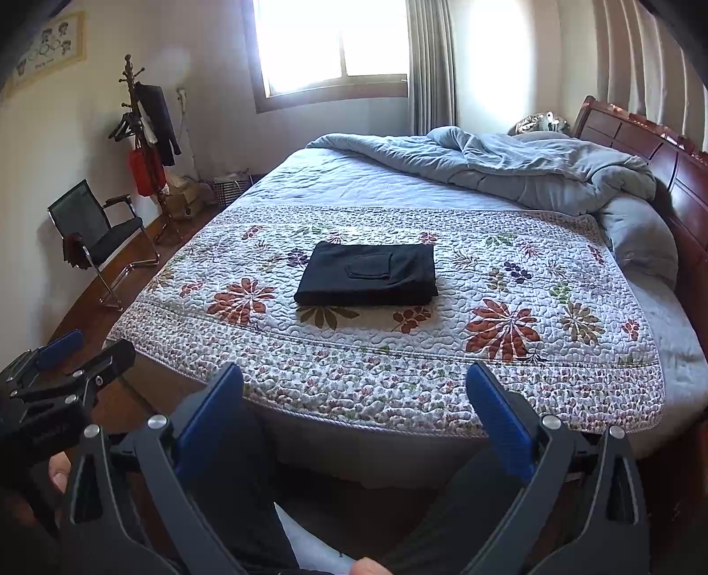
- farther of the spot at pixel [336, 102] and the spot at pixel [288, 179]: the spot at pixel [336, 102]
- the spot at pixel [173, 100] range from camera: 195cm
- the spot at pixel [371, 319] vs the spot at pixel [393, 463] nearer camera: the spot at pixel [393, 463]
